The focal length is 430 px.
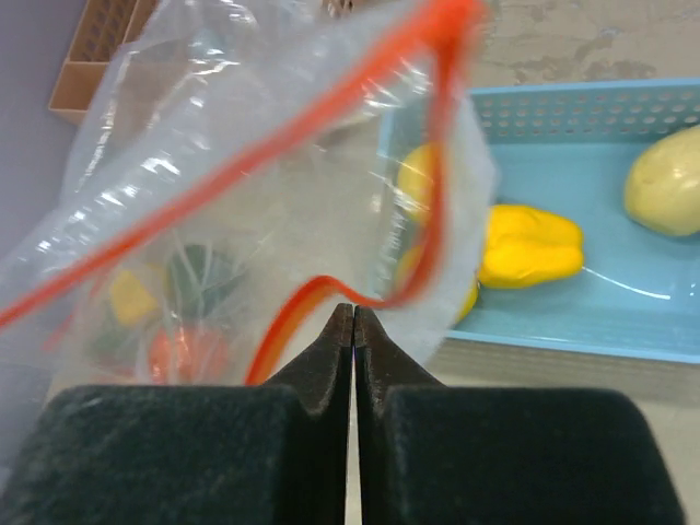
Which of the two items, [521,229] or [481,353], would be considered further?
[481,353]

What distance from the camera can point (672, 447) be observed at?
336 mm

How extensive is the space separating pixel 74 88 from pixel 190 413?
634 mm

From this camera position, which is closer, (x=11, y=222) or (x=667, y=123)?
(x=667, y=123)

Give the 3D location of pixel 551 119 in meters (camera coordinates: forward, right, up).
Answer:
(0.379, 0.173, 0.132)

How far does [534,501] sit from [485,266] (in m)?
0.331

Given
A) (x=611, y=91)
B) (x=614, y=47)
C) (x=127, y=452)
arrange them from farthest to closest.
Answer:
(x=614, y=47) → (x=611, y=91) → (x=127, y=452)

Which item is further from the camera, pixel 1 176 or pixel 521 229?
pixel 1 176

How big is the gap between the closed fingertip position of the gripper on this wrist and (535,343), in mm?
207

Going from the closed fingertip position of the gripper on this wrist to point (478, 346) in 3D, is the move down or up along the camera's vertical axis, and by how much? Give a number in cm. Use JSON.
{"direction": "down", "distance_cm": 5.6}

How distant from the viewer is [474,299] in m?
0.374

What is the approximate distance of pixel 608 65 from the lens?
0.417 metres

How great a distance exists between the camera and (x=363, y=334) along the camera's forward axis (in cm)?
11.3

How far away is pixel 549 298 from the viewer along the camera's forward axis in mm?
384

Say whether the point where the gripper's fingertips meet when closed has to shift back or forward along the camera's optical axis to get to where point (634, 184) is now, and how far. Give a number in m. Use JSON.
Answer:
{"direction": "forward", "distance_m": 0.190}

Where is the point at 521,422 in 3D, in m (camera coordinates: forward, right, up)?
(0.033, 0.013, -0.012)

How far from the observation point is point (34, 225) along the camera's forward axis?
0.512 meters

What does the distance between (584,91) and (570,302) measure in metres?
0.176

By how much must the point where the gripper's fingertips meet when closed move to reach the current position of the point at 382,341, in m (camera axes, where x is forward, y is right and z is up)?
(-0.043, 0.007, -0.002)

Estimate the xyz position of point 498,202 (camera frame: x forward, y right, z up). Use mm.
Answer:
(415, 137, 63)

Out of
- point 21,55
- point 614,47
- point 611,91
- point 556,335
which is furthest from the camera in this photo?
point 21,55

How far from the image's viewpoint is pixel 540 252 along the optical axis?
33.8 cm

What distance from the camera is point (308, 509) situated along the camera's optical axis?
5.1 cm

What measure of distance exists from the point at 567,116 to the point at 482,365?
232 mm

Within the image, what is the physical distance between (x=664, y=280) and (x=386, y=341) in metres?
0.359

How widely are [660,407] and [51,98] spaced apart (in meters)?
0.703

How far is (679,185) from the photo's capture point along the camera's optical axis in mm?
315
